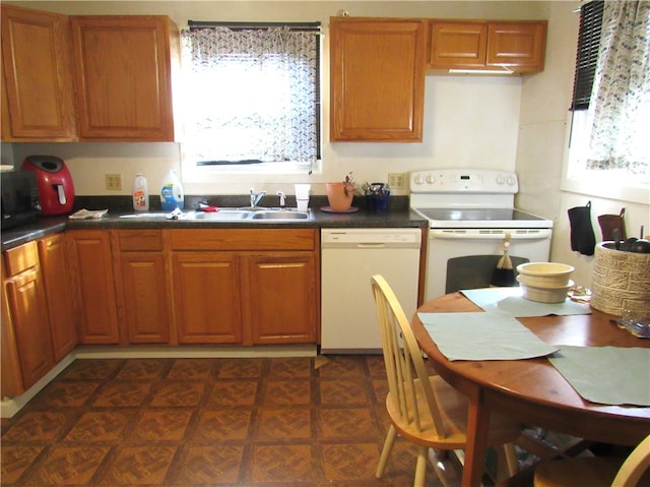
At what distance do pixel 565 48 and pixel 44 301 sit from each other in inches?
123

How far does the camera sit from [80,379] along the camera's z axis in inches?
102

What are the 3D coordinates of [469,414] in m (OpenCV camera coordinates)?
(0.38, 0.45, 1.22)

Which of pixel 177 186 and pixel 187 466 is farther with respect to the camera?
pixel 177 186

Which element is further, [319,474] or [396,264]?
[396,264]

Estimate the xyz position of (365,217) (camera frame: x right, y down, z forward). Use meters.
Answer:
(0.24, -0.16, 2.76)

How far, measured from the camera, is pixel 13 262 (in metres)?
2.14

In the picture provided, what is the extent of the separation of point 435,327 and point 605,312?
589 mm

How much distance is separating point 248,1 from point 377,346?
2288 millimetres

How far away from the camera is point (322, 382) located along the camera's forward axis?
255 cm

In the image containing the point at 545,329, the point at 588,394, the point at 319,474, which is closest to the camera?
the point at 588,394

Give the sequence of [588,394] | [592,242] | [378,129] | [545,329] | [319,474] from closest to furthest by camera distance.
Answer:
[588,394]
[545,329]
[319,474]
[592,242]
[378,129]

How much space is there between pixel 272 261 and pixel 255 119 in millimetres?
1000

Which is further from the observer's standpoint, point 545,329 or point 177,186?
point 177,186

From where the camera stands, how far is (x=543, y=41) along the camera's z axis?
274 cm

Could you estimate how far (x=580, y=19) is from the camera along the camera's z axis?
241cm

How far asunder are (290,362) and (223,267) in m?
0.70

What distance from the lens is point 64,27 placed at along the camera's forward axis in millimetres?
2605

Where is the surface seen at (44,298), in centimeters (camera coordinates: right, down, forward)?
(-146, 29, 239)

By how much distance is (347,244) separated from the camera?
2.65m

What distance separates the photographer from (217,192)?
10.3ft

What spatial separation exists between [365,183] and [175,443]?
1.95 m

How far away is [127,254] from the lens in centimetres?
265
